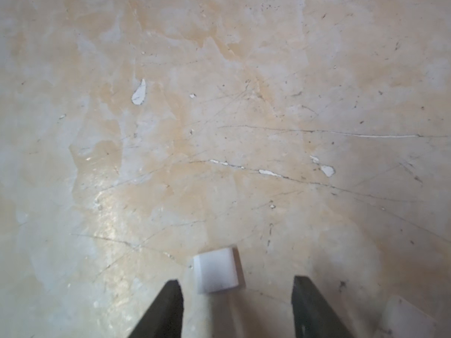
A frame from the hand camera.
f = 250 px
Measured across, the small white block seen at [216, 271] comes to 0.019 metres.
